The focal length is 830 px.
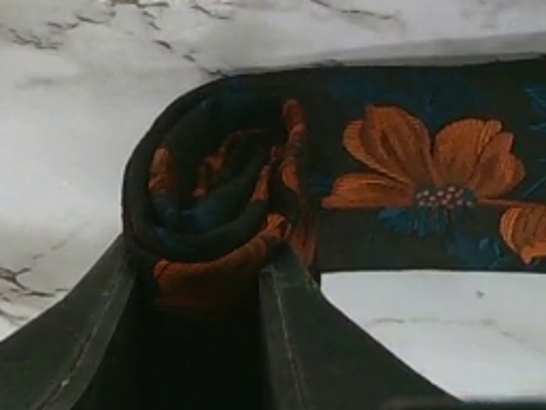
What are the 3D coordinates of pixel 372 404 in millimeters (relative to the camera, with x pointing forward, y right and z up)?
(78, 9, -18)

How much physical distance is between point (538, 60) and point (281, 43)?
0.05 metres

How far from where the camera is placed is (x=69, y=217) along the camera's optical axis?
21.1 centimetres

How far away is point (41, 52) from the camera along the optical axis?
18.6 cm

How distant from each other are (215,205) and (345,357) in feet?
0.17

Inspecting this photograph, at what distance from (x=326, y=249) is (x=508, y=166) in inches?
1.78

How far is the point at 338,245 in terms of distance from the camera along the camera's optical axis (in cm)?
19.2

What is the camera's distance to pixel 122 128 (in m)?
0.19

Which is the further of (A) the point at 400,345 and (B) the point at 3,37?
(A) the point at 400,345

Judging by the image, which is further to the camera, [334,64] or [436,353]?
[436,353]

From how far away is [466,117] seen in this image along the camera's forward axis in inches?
6.72

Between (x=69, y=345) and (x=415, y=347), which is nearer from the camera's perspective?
(x=69, y=345)

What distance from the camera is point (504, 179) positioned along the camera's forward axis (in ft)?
0.57

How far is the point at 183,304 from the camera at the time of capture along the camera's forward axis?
0.415 ft

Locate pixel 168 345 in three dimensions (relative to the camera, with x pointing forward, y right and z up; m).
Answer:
(0.129, -0.016, -0.021)

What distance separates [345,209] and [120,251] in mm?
66

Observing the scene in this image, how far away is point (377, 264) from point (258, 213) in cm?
6.8

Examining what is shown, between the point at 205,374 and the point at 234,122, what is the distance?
55mm

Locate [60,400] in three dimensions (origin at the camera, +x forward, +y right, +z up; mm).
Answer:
(79, -20, -18)

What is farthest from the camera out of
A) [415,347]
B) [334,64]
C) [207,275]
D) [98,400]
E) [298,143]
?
[415,347]

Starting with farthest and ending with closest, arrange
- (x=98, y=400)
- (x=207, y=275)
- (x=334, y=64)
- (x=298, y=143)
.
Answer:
(x=334, y=64), (x=298, y=143), (x=207, y=275), (x=98, y=400)

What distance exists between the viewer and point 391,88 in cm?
17.3

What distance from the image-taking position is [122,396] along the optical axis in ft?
0.36
